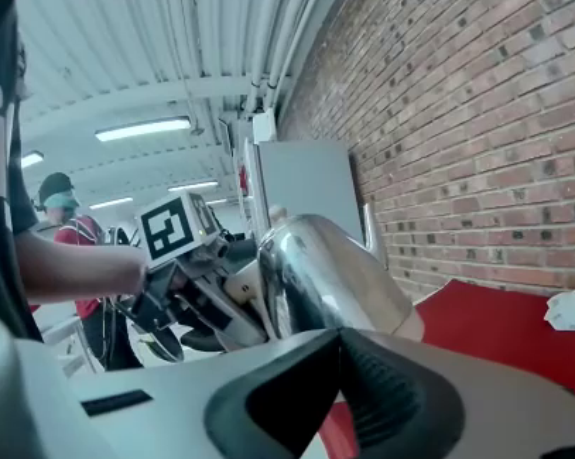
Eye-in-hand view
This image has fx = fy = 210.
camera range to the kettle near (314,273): 0.19 metres.
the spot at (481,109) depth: 0.41 metres.
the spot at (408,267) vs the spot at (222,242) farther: The spot at (408,267).
